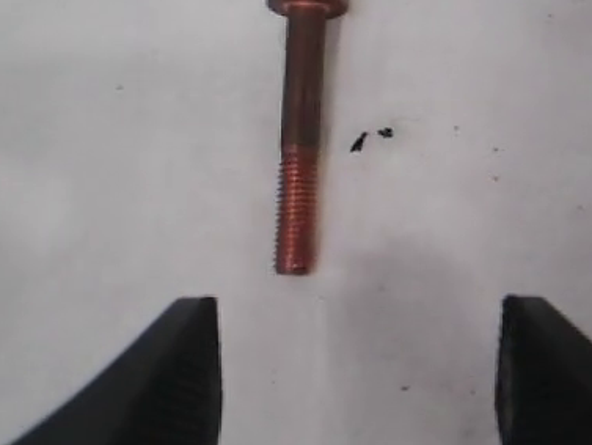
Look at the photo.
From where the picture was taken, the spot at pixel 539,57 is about 180 millimeters away.
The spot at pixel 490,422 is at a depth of 173 millimeters.
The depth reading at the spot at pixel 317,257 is 188 millimeters.
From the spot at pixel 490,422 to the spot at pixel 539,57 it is 85 millimeters.
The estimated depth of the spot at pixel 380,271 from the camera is 184 millimeters.
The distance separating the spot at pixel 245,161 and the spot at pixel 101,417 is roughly 116 millimeters.
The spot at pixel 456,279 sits 179 millimeters from the camera.
